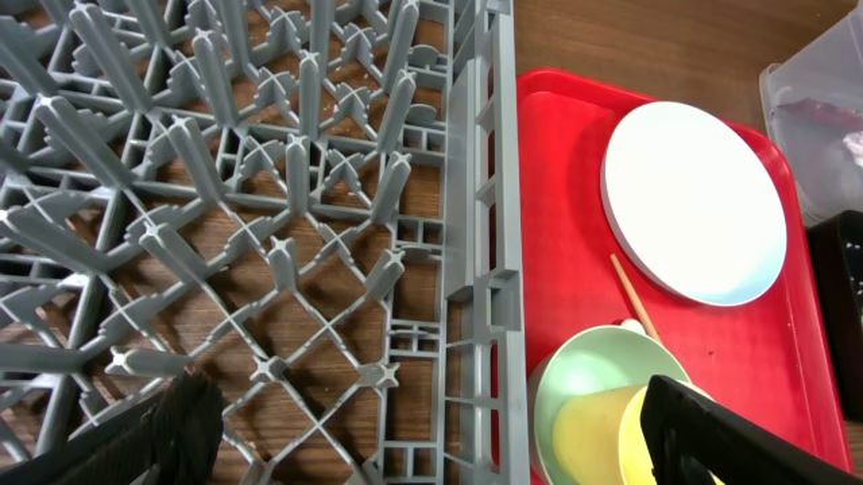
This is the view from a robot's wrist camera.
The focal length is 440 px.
Prompt: Please say whether the red tray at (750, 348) lies to the right of the robot's hand.
(A) No
(B) Yes
Response: (B)

Prompt: does the pale plate at (691, 197) fall within 60 centimeters of gripper tips
(A) No
(B) Yes
Response: (B)

Prompt: Would the gripper still be short of the red tray after advancing 9 centimeters in the direction it points?
(A) Yes
(B) No
Response: (A)

